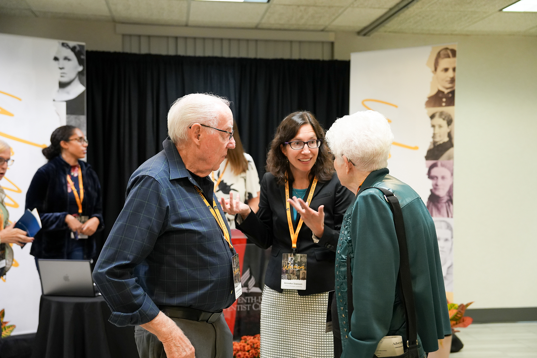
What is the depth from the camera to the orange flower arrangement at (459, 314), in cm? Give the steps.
Opposite edges: (454, 303), (454, 332)
Real size parallel to the image plane: about 26.8 cm
Size in pixels = 332 - 303 = 29 px
Focal length: about 420 px
Depth = focal length * real size / size in pixels = 420 * 26.8 / 29 = 388.1 cm
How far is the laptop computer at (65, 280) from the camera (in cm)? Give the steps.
Opposite edges: (38, 259), (99, 294)
Real size parallel to the image plane: about 40.9 cm
Size in pixels = sqrt((99 - 38)^2 + (294 - 259)^2) = 70 px
Depth = focal length * real size / size in pixels = 420 * 40.9 / 70 = 245.4 cm
